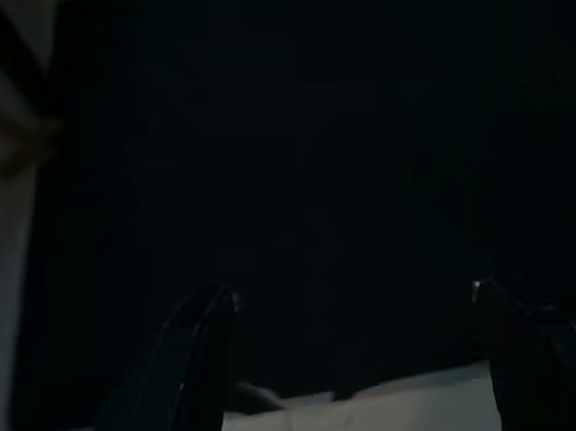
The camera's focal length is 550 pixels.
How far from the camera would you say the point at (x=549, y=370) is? 7.8 centimeters
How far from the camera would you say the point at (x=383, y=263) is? 83.1 centimeters
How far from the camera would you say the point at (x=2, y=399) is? 81.9 centimeters
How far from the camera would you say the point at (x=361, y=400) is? 73.0 centimeters
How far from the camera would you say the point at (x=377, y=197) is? 88.6 centimeters
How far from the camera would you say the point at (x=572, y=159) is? 89.1 centimeters
